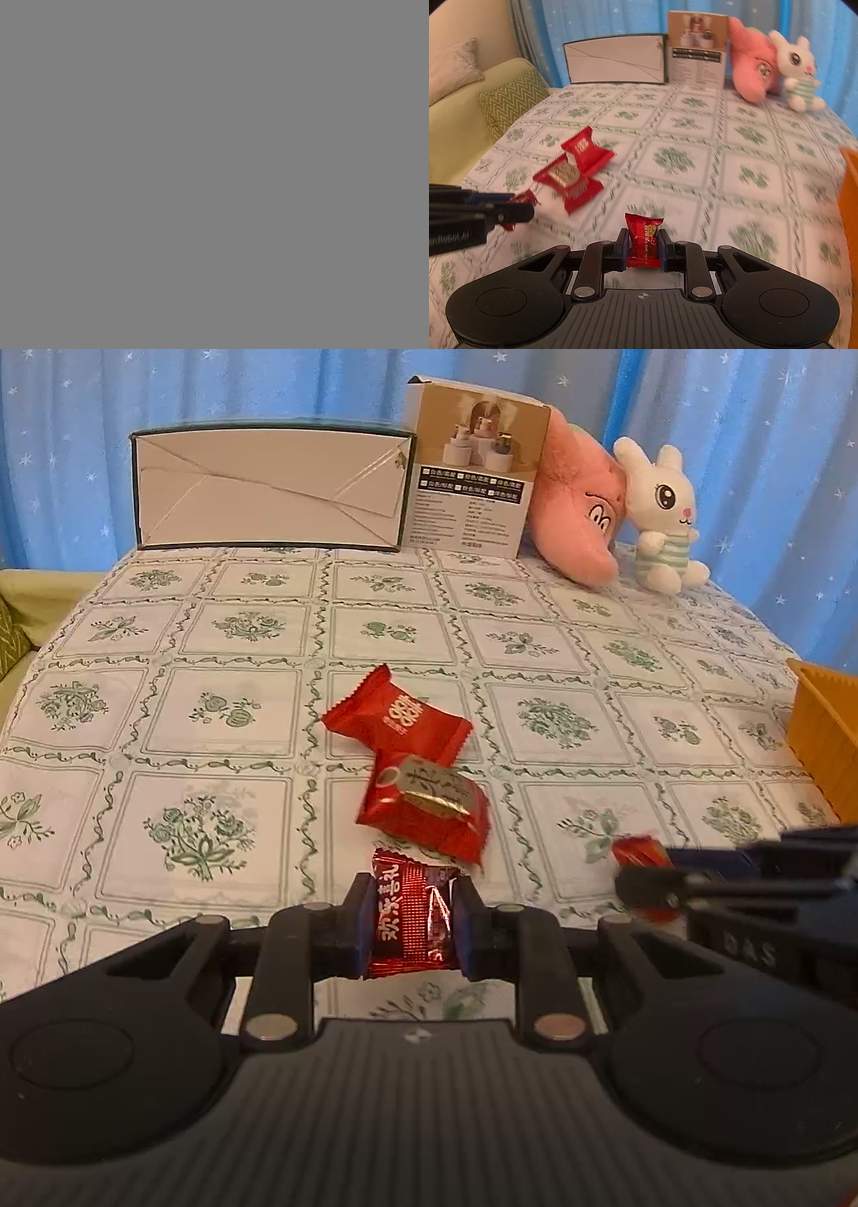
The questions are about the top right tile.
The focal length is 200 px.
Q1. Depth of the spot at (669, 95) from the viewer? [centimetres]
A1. 38 centimetres

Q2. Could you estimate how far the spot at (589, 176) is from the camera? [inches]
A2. 9 inches

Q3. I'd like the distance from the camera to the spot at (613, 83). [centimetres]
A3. 46 centimetres

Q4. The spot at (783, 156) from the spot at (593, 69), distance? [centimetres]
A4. 47 centimetres

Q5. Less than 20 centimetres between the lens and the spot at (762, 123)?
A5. no

